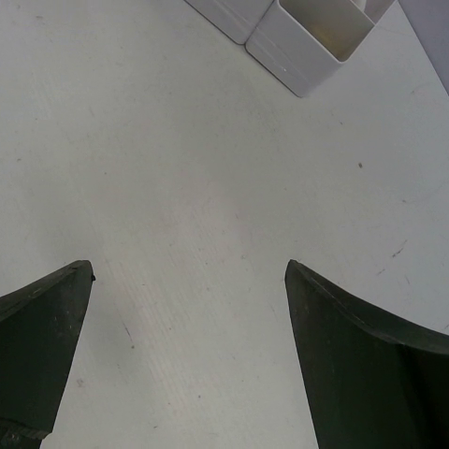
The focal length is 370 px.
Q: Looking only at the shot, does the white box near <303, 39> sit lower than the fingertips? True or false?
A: False.
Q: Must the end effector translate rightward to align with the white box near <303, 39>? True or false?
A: True.
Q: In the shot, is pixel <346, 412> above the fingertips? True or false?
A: False.
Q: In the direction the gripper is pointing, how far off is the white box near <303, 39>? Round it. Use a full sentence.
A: Along where the gripper points, the separation between its tips and the white box near <303, 39> is 29cm.
